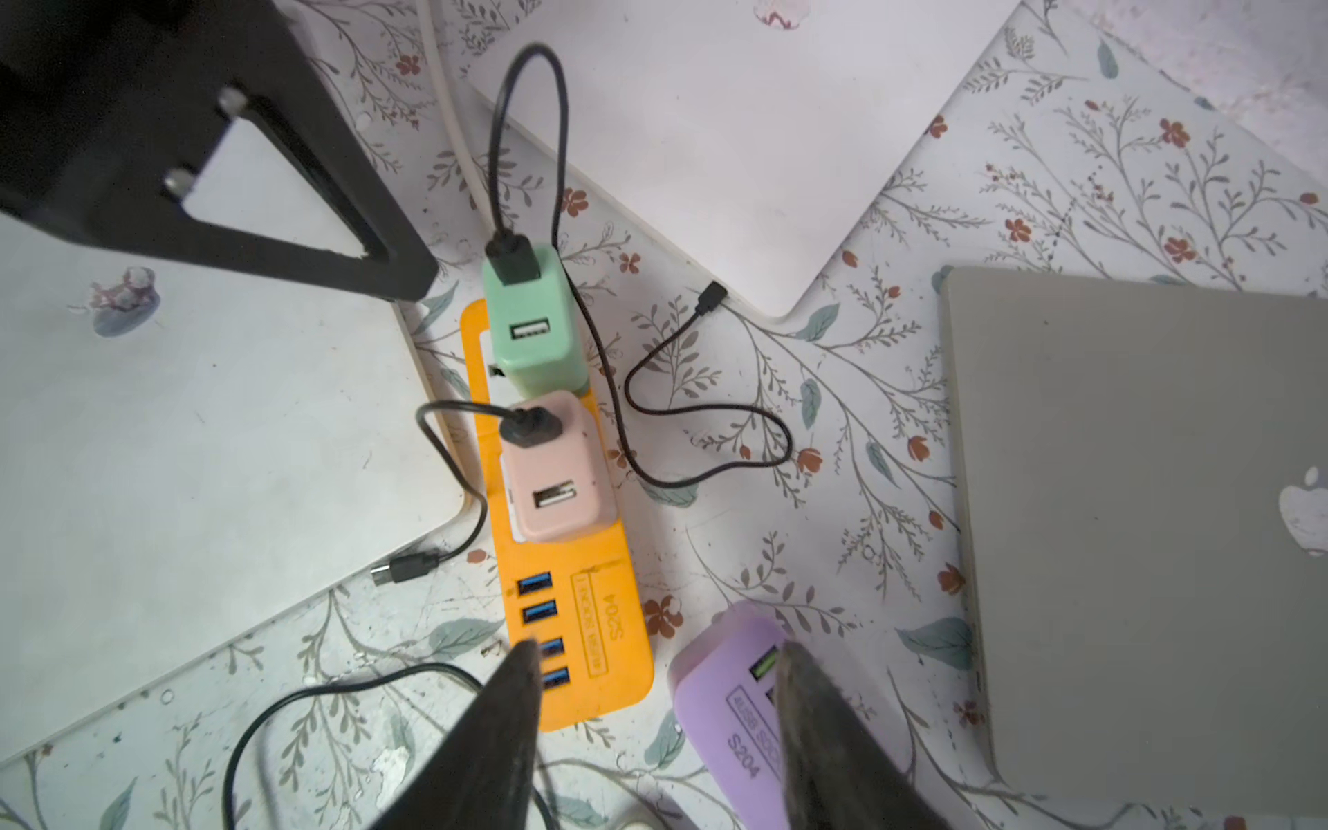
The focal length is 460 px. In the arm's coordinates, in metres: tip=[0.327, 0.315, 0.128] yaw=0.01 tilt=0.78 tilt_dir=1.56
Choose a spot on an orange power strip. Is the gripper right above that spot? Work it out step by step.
Orange power strip: pixel (618, 575)
Where the gripper would land: (653, 618)
Error right in the picture ≈ -0.014 m
Error up in the picture ≈ 0.016 m
Picture right, in the arm's axes = (cos(yaw), sin(yaw)) = (cos(0.01), sin(0.01)) = (1.000, 0.010)
Picture up, in the arm's axes = (-sin(yaw), cos(yaw)) = (-0.010, 1.000)
Move = error right * picture right + error up * picture up = -0.014 * (1.000, 0.010) + 0.016 * (-0.010, 1.000) = (-0.014, 0.016) m
New position = tip + move = (0.327, 0.315) + (-0.014, 0.016) = (0.313, 0.331) m
Length of the move = sqrt((-0.014)^2 + 0.016^2) = 0.021 m
Lined up (within 0.02 m)? 0.021 >= 0.02, so no
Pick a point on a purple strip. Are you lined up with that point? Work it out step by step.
Purple strip: pixel (734, 699)
Where the gripper would land: (653, 618)
Error right in the picture ≈ 0.029 m
Error up in the picture ≈ -0.022 m
Picture right, in the arm's axes = (cos(yaw), sin(yaw)) = (cos(0.01), sin(0.01)) = (1.000, 0.010)
Picture up, in the arm's axes = (-sin(yaw), cos(yaw)) = (-0.010, 1.000)
Move = error right * picture right + error up * picture up = 0.029 * (1.000, 0.010) + (-0.022) * (-0.010, 1.000) = (0.029, -0.022) m
New position = tip + move = (0.327, 0.315) + (0.029, -0.022) = (0.356, 0.293) m
Length of the move = sqrt(0.029^2 + (-0.022)^2) = 0.036 m
Lined up (within 0.02 m)? 0.036 >= 0.02, so no
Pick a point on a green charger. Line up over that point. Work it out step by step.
Green charger: pixel (532, 336)
Where the gripper would land: (653, 618)
Error right in the picture ≈ -0.041 m
Error up in the picture ≈ 0.084 m
Picture right, in the arm's axes = (cos(yaw), sin(yaw)) = (cos(0.01), sin(0.01)) = (1.000, 0.010)
Picture up, in the arm's axes = (-sin(yaw), cos(yaw)) = (-0.010, 1.000)
Move = error right * picture right + error up * picture up = -0.041 * (1.000, 0.010) + 0.084 * (-0.010, 1.000) = (-0.042, 0.084) m
New position = tip + move = (0.327, 0.315) + (-0.042, 0.084) = (0.285, 0.399) m
Length of the move = sqrt((-0.042)^2 + 0.084^2) = 0.094 m
Already lined up (within 0.02 m)? 0.094 >= 0.02, so no
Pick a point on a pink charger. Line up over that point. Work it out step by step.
Pink charger: pixel (555, 467)
Where the gripper would land: (653, 618)
Error right in the picture ≈ -0.031 m
Error up in the picture ≈ 0.045 m
Picture right, in the arm's axes = (cos(yaw), sin(yaw)) = (cos(0.01), sin(0.01)) = (1.000, 0.010)
Picture up, in the arm's axes = (-sin(yaw), cos(yaw)) = (-0.010, 1.000)
Move = error right * picture right + error up * picture up = -0.031 * (1.000, 0.010) + 0.045 * (-0.010, 1.000) = (-0.031, 0.045) m
New position = tip + move = (0.327, 0.315) + (-0.031, 0.045) = (0.296, 0.360) m
Length of the move = sqrt((-0.031)^2 + 0.045^2) = 0.055 m
Already lined up (within 0.02 m)? 0.055 >= 0.02, so no
